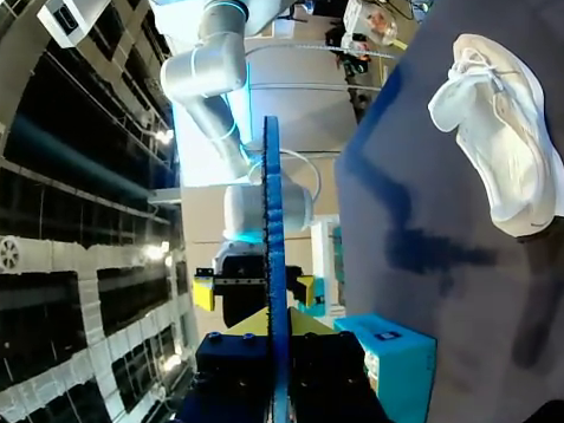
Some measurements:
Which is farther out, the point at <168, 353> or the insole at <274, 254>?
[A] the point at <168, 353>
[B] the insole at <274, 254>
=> [A]
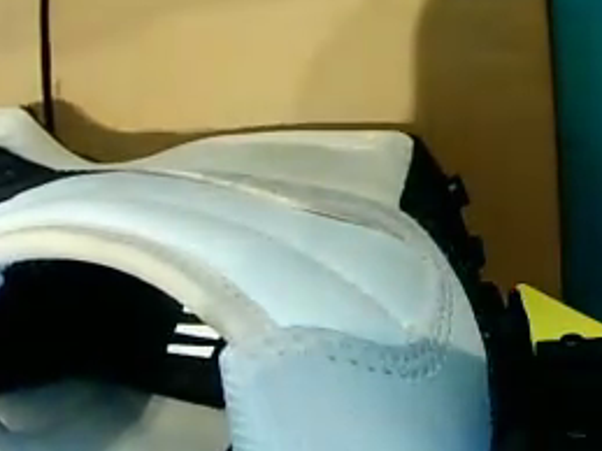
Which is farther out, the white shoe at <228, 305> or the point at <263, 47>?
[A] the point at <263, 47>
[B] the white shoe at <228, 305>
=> [A]
